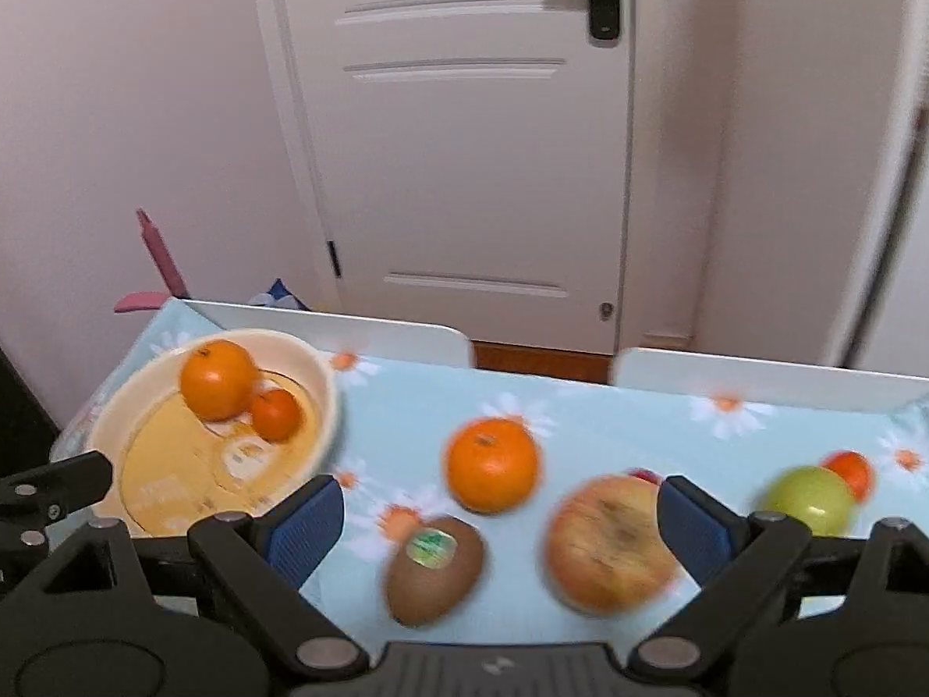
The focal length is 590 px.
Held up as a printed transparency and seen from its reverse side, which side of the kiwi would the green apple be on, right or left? left
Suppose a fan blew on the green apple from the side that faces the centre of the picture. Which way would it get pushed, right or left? right
